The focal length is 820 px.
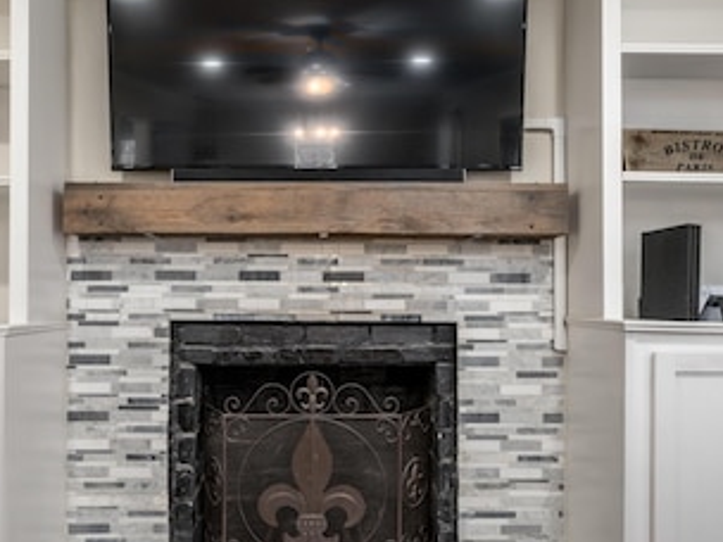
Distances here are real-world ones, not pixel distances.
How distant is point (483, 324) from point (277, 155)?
3.00ft

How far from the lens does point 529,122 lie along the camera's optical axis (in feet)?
9.42

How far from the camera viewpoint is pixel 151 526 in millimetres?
2772

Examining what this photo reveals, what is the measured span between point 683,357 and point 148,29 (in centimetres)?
191

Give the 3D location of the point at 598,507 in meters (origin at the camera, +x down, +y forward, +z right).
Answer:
(0.73, 2.56, 0.72)

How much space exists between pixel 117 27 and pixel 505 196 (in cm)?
136

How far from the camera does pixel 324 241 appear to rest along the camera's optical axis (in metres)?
2.83

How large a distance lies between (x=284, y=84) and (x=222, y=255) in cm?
62

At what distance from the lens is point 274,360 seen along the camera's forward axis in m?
2.80

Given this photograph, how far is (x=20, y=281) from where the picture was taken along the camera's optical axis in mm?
2357

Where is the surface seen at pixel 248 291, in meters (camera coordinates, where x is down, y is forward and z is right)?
(0.07, 2.81, -0.39)

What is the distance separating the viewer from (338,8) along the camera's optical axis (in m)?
2.67

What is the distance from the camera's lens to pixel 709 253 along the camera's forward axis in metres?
2.86

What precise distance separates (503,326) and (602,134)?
28.8 inches

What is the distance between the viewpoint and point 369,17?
268 cm

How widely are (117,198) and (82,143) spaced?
355 mm

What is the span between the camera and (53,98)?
2617 mm

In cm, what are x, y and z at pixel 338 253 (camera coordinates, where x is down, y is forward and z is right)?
(-6, 284, -8)
